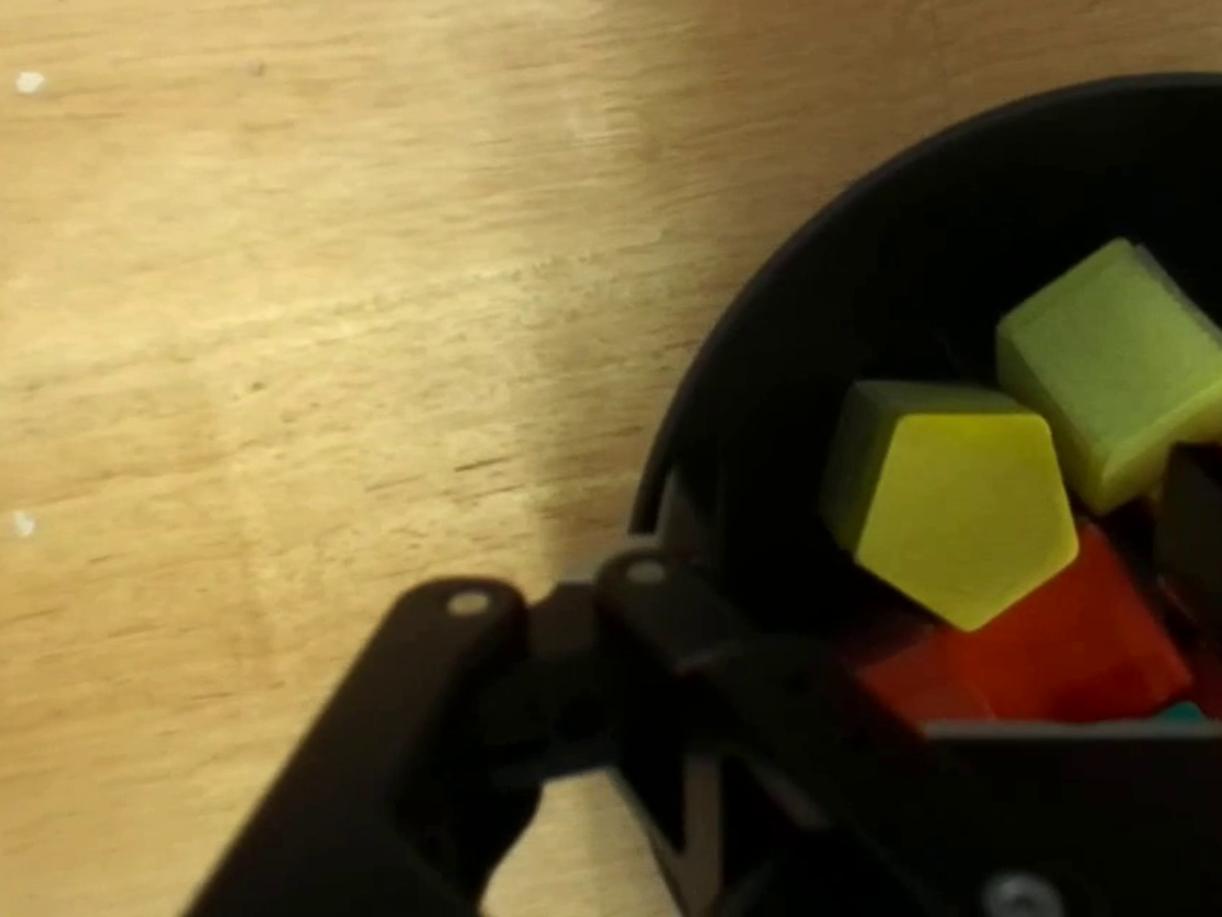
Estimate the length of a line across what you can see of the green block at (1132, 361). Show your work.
Physical span ≈ 3.0 cm
Opposite edges: (1048, 422), (1201, 313)
Span in the image = √((1201 - 1048)² + (422 - 313)²) = 188 px
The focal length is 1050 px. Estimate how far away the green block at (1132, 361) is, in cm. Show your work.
Distance from the camera = focal length × physical span / span in the image = 1050 × 3.0 / 188 = 16.8 cm
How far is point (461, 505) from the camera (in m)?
0.217
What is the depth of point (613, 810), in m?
0.221
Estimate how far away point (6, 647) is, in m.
0.215
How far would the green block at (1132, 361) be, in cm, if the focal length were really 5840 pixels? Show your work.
Distance from the camera = focal length × physical span / span in the image = 5840 × 3.0 / 188 = 93.2 cm
